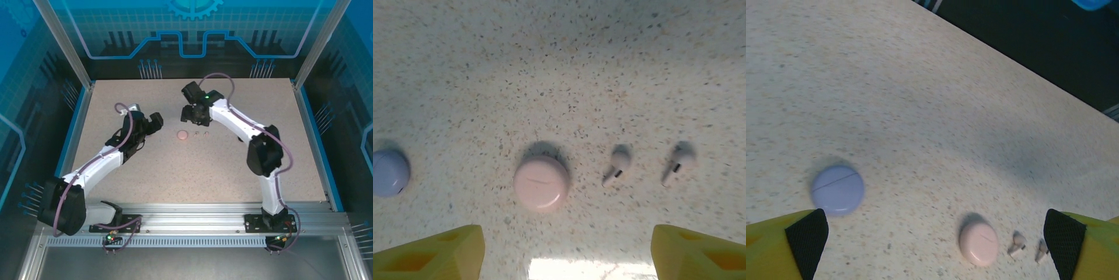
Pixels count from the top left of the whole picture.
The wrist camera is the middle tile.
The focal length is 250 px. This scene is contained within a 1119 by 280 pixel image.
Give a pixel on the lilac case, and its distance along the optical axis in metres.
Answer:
[385,171], 0.246 metres

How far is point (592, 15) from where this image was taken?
205mm

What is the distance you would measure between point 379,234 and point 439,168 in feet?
0.387

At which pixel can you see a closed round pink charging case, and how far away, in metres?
(541, 183), 0.204 metres

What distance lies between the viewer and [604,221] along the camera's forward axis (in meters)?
0.213

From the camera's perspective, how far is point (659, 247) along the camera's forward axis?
85 millimetres

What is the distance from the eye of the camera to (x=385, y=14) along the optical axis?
10.12 inches

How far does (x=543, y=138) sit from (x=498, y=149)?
0.046 m

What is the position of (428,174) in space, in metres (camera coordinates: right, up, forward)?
(-0.137, -0.036, 0.257)

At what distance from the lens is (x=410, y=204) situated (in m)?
0.266

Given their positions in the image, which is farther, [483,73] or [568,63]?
[483,73]

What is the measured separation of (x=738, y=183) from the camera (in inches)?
7.27

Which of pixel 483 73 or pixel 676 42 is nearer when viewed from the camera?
pixel 676 42

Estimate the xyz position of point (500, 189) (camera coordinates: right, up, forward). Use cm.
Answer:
(-5.7, -4.7, 23.7)

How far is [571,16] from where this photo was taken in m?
0.209

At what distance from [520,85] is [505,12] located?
0.067m

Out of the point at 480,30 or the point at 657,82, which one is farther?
the point at 480,30

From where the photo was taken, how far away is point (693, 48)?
18.7cm

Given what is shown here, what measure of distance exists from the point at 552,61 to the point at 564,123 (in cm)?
5.4
